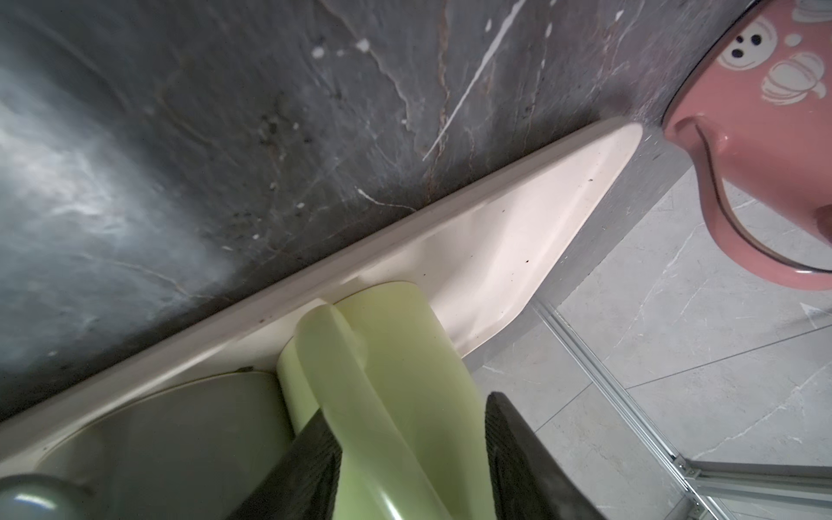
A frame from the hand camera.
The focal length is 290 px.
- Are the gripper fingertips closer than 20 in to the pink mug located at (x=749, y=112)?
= yes
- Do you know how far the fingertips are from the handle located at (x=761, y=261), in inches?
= 6.8
